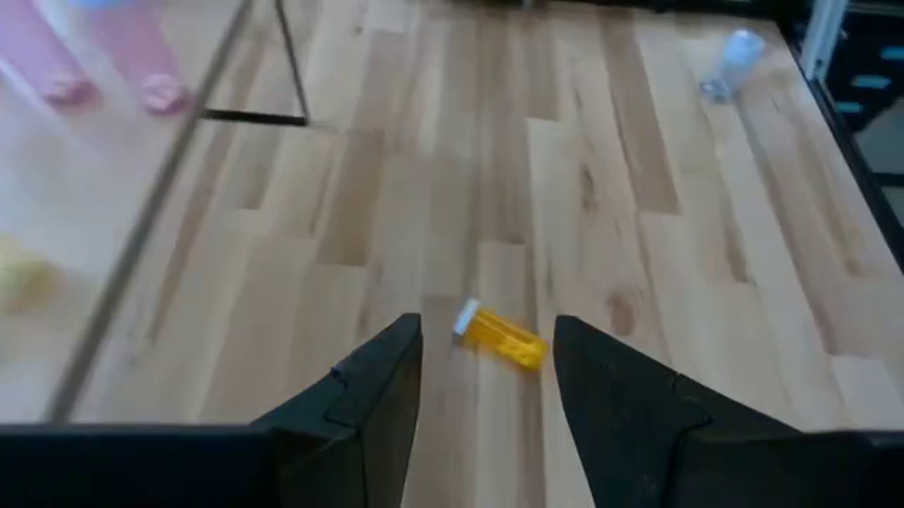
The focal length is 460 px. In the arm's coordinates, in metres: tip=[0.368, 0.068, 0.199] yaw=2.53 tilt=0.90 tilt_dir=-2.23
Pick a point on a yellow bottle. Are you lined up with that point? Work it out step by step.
Yellow bottle: at (497, 336)
Spot straight below the gripper: (453, 463)
Error right in the image ≈ 0.030 m
Error up in the image ≈ 0.079 m
Image right, in the arm's axes = (cos(yaw), sin(yaw)) = (cos(2.53), sin(2.53)) = (-0.819, 0.574)
Image up, in the arm's axes = (-sin(yaw), cos(yaw)) = (-0.574, -0.819)
Move = error right × image right + error up × image up = 0.030 × (-0.819, 0.574) + 0.079 × (-0.574, -0.819) = (-0.070, -0.047) m
Target = tip + move = (0.368, 0.068) + (-0.070, -0.047) = (0.298, 0.021) m
Length of the move = √((-0.070)² + (-0.047)²) = 0.084 m
Lined up (within 0.02 m)? 0.084 ≥ 0.02, so no
